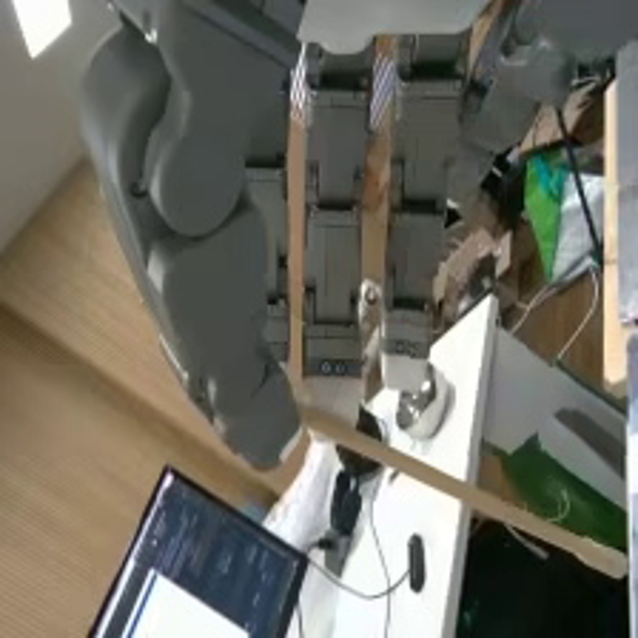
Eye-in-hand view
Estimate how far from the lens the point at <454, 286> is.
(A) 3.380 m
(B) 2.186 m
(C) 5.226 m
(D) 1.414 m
(B) 2.186 m
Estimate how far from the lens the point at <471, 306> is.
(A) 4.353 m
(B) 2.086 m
(B) 2.086 m
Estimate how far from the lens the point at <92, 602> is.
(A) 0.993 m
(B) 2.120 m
(B) 2.120 m
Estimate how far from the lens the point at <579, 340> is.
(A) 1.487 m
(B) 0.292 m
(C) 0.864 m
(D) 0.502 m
(A) 1.487 m
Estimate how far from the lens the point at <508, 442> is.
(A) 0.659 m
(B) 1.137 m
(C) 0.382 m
(A) 0.659 m
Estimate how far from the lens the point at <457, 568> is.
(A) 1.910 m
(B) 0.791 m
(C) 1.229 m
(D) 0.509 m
(D) 0.509 m
